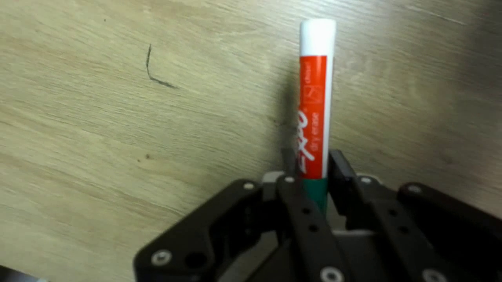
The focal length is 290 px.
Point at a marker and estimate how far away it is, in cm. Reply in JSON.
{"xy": [313, 114], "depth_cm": 14.5}
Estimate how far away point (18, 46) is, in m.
0.244
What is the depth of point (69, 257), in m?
0.315
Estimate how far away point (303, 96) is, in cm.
14.6
